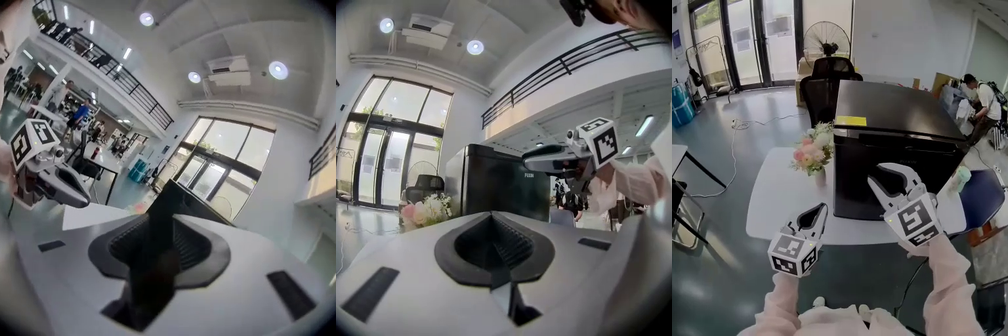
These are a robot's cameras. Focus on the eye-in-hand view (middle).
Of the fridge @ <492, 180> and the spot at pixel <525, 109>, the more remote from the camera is the spot at pixel <525, 109>.
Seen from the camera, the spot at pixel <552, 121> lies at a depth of 7.6 ft.
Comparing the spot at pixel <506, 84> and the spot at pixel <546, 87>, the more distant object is the spot at pixel <506, 84>.
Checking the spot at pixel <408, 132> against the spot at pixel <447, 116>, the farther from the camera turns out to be the spot at pixel <447, 116>.
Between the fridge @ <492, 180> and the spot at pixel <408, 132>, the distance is 11.9 ft.
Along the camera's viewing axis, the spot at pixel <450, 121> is 9.5 ft out.
